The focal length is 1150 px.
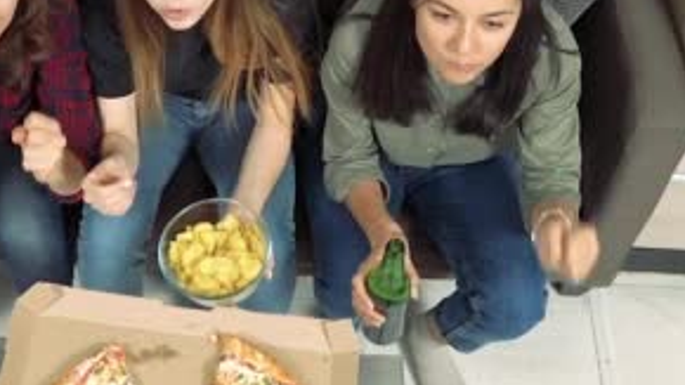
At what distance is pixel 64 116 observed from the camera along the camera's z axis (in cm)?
176

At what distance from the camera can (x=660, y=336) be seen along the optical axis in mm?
2267

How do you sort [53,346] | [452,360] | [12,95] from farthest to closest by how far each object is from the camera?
1. [452,360]
2. [12,95]
3. [53,346]

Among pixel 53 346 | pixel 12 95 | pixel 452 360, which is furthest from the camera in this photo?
pixel 452 360

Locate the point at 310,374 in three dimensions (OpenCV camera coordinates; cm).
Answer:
(-4, 23, 149)

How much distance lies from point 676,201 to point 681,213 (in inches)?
1.6

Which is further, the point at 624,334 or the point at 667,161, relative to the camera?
the point at 624,334

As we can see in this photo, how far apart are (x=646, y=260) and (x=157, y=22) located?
1.13 meters

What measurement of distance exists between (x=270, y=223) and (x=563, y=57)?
0.53 meters

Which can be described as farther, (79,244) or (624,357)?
(624,357)

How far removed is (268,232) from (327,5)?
50 cm

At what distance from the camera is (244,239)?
164 cm

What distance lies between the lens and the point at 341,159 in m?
1.83

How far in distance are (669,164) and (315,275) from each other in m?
0.59

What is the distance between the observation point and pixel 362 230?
1.87 meters

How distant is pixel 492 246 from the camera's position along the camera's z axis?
1890 millimetres

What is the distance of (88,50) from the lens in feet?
5.68

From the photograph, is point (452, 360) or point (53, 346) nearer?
point (53, 346)

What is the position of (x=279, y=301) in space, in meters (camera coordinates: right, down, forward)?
(-0.11, 0.18, 1.92)

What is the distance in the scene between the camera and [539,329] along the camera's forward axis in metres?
2.24

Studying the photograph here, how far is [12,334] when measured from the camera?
1.47 meters

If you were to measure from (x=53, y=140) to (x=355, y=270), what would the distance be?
1.77 ft

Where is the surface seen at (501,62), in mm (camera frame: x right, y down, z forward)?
(227, -188, 1692)
